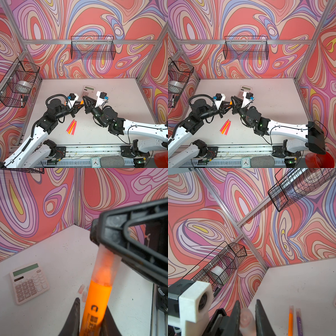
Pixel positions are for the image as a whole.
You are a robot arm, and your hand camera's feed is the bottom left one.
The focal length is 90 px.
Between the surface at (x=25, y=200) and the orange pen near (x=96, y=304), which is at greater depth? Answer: The surface at (x=25, y=200)
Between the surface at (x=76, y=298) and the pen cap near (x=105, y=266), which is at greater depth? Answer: The surface at (x=76, y=298)
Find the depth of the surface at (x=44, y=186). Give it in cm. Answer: Roughly 57.9 centimeters
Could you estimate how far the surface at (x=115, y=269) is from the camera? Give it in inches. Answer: Roughly 2.5 inches
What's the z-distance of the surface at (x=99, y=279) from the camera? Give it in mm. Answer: Roughly 64 millimeters
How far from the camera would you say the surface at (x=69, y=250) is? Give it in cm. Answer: Roughly 61.2 centimeters
